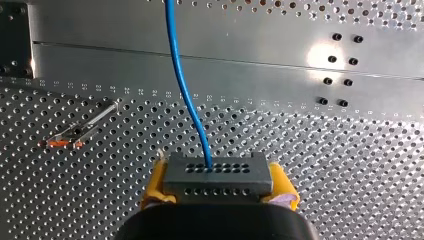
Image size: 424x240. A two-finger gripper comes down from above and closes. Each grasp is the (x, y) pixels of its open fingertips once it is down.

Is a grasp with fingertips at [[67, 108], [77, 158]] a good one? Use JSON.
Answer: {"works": true}

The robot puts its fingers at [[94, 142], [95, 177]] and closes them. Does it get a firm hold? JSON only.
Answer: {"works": false, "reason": "finger_hits_object"}

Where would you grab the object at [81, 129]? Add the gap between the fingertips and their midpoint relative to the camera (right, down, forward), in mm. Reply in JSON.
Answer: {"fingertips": [[73, 150], [75, 118]], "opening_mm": 36, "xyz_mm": [-144, 7, 312]}

